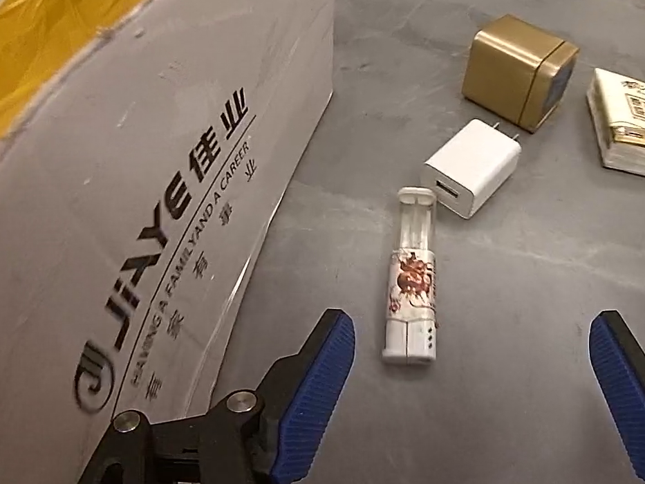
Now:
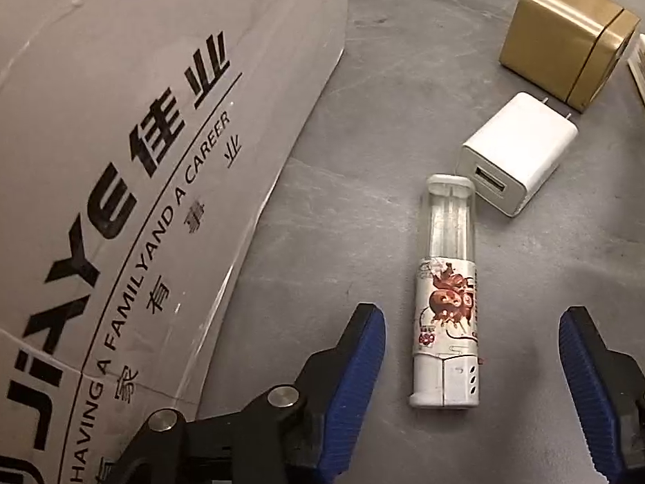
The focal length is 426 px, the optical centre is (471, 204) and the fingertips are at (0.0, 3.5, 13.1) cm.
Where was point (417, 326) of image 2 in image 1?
[388, 299]
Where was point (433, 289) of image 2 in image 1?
[400, 271]
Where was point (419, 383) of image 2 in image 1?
[389, 341]
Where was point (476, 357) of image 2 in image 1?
[433, 321]
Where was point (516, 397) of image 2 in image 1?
[468, 354]
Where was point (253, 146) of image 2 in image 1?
[264, 168]
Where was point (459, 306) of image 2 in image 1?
[420, 283]
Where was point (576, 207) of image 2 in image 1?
[522, 209]
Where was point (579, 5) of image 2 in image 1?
[522, 43]
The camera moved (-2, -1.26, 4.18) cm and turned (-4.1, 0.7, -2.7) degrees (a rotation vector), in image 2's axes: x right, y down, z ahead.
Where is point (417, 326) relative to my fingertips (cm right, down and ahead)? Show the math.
In image 1: (388, 299)
Lens distortion: small
With the camera's turn undone = (388, 299) rotated by (4.1, -0.7, 2.7) degrees = (380, 264)
Parallax in y = 264 - 326 = -62 px
Pixels from centre = 264 - 204 = 60 px
Depth = (focal length * move down - pixels from centre * move ahead) / parallax = (426 * (-1.26) - 60 * 4.18) / (-62) = (-536.76 - 250.8) / (-62) = -787.56 / (-62) = 12.7 cm
Right of the camera ≈ -1.7 cm
Down from the camera ≈ 3.8 cm
From the fingertips = (right, down, depth) - fingertips = (-1.7, 3.8, 12.7) - (0.0, 3.5, 13.1) = (-1.7, 0.3, -0.4) cm
Would the fingertips close on that exact spot? yes
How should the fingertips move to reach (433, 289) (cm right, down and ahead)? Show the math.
In image 1: (400, 271)
Lens distortion: small
With the camera's turn undone = (400, 271) rotated by (4.1, -0.7, 2.7) degrees = (393, 237)
Parallax in y = 237 - 289 = -52 px
Pixels from centre = 237 - 204 = 33 px
Depth = (focal length * move down - pixels from centre * move ahead) / parallax = (426 * (-1.26) - 33 * 4.18) / (-52) = (-536.76 - 137.94) / (-52) = -674.7 / (-52) = 13.0 cm
Right of the camera = (x - centre x) * depth / focal length = (433 - 471) * 13.0 / 426 = -1.2 cm
Down from the camera = (y - centre y) * depth / focal length = (289 - 204) * 13.0 / 426 = 2.6 cm
From the fingertips = (right, down, depth) - fingertips = (-1.2, 2.6, 13.0) - (0.0, 3.5, 13.1) = (-1.2, -0.9, -0.1) cm
Would the fingertips close on that exact spot? yes
